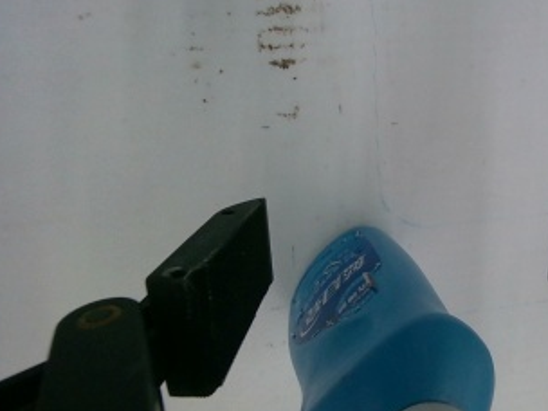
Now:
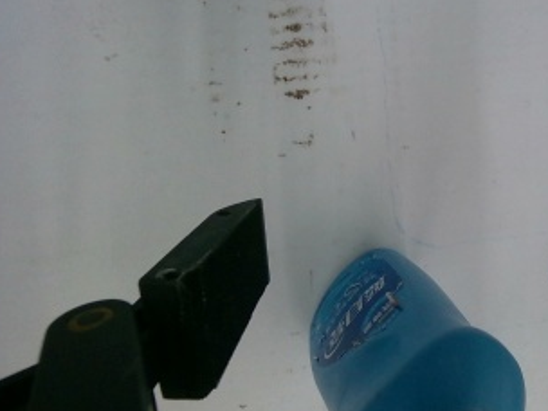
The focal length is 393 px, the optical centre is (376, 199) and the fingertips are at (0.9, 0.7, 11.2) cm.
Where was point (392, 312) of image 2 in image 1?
[367, 293]
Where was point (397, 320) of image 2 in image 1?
[371, 301]
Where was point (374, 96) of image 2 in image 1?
[363, 69]
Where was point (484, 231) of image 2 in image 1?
[471, 212]
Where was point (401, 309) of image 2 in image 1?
[376, 290]
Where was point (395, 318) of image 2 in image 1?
[370, 299]
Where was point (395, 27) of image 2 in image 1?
out of view
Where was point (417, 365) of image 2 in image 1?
[384, 349]
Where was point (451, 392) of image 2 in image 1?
[417, 379]
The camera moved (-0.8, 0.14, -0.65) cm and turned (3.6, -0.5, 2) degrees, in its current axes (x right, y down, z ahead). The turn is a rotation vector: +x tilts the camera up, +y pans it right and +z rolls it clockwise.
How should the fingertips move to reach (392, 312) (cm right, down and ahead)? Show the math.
Same point in image 1: (367, 293)
Lens distortion: small
Without the rotation = (367, 293) rotated by (-3.6, 0.5, -2) degrees = (374, 320)
Parallax in x = 374 − 392 = -18 px
Pixels from centre = 374 − 376 = -2 px
Depth = (focal length × move right − pixels from centre × move ahead) ÷ parallax = (393 × (-0.8) − (-2) × (-0.65)) ÷ (-18) = (-314.4 − 1.3) ÷ (-18) = -315.7 ÷ (-18) = 17.5 cm
Right of the camera = (x − centre x) × depth ÷ focal length = (392 − 376) × 17.5 ÷ 393 = 0.7 cm
Down from the camera = (y − centre y) × depth ÷ focal length = (312 − 199) × 17.5 ÷ 393 = 5.0 cm
Offset = (right, down, depth) − fingertips = (0.7, 5.0, 17.5) − (0.9, 0.7, 11.2) = (-0.2, 4.3, 6.3) cm
Between the fingers? no
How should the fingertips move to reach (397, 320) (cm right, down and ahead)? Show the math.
Same point in image 1: (371, 301)
Lens distortion: small
Without the rotation = (371, 301) rotated by (-3.6, 0.5, -2) degrees = (378, 328)
Parallax in x = 378 − 397 = -19 px
Pixels from centre = 378 − 376 = 2 px
Depth = (focal length × move right − pixels from centre × move ahead) ÷ parallax = (393 × (-0.8) − 2 × (-0.65)) ÷ (-19) = (-314.4 − (-1.3)) ÷ (-19) = -313.1 ÷ (-19) = 16.5 cm
Right of the camera = (x − centre x) × depth ÷ focal length = (397 − 376) × 16.5 ÷ 393 = 0.9 cm
Down from the camera = (y − centre y) × depth ÷ focal length = (320 − 199) × 16.5 ÷ 393 = 5.1 cm
Offset = (right, down, depth) − fingertips = (0.9, 5.1, 16.5) − (0.9, 0.7, 11.2) = (0.0, 4.4, 5.3) cm
Between the fingers? no
